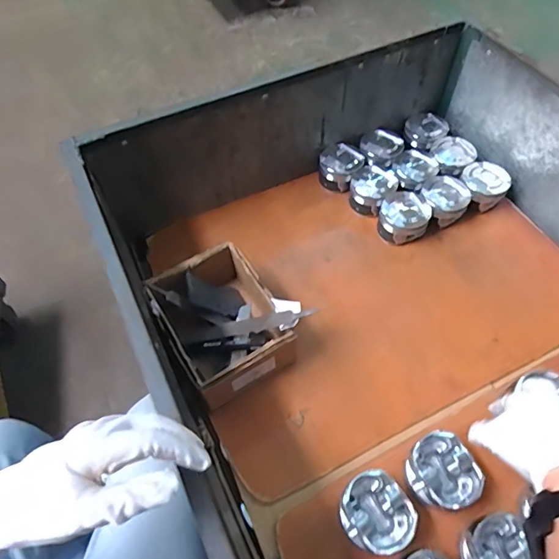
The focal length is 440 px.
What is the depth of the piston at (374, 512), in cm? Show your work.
Edge pixels: (378, 469), (378, 556)
Real size ~ 10.6 cm
Size in pixels = 556 - 469 = 87 px
Distance from the camera = focal length * real size / size in pixels = 440 * 10.6 / 87 = 53.6 cm
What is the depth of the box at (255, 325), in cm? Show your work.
Edge pixels: (197, 254), (270, 374)
Real size ~ 21.1 cm
Size in pixels = sqrt((270 - 197)**2 + (374 - 254)**2) = 140 px
Distance from the camera = focal length * real size / size in pixels = 440 * 21.1 / 140 = 66.3 cm
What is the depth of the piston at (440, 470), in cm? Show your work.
Edge pixels: (420, 439), (466, 508)
Real size ~ 10.5 cm
Size in pixels = sqrt((466 - 420)**2 + (508 - 439)**2) = 83 px
Distance from the camera = focal length * real size / size in pixels = 440 * 10.5 / 83 = 55.7 cm
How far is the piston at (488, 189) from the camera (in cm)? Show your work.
Edge pixels: (472, 162), (499, 202)
Real size ~ 8.8 cm
Size in pixels = sqrt((499 - 472)**2 + (202 - 162)**2) = 48 px
Distance from the camera = focal length * real size / size in pixels = 440 * 8.8 / 48 = 80.7 cm
